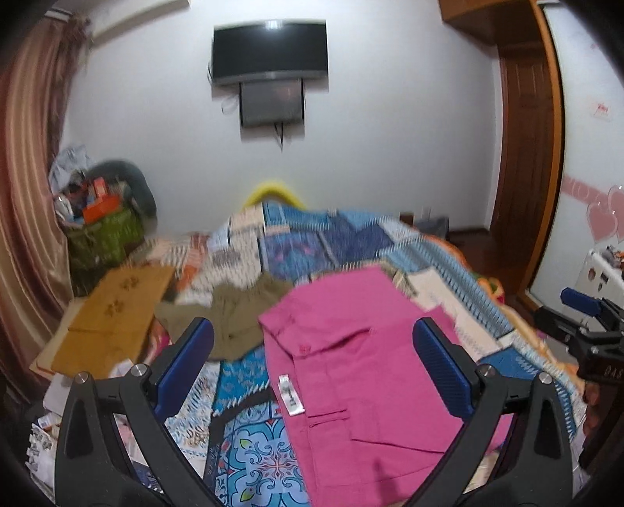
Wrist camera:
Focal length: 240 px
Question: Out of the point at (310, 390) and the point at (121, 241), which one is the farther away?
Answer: The point at (121, 241)

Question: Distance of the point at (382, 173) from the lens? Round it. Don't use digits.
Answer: Five feet

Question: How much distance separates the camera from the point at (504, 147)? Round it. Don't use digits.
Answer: Five feet

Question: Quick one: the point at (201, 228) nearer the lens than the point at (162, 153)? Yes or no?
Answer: No

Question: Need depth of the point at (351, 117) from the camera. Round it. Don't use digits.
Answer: Five feet

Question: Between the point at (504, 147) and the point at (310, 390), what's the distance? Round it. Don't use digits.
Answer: Eight feet

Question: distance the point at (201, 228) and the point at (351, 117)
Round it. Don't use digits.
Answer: Four feet

